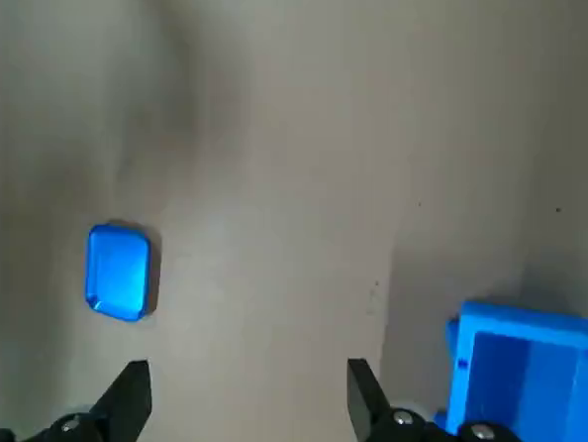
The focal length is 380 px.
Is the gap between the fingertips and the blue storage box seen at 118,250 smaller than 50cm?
Yes.
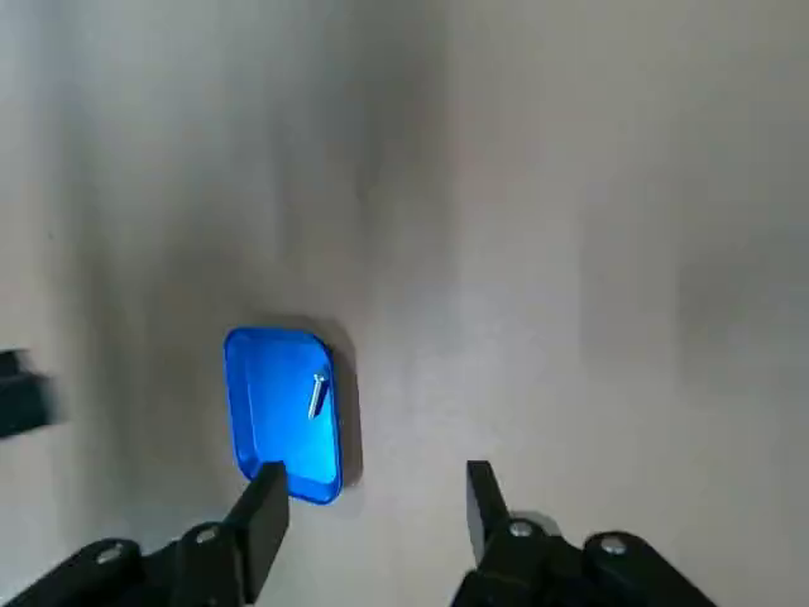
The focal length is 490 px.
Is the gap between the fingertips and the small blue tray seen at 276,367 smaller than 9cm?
No.
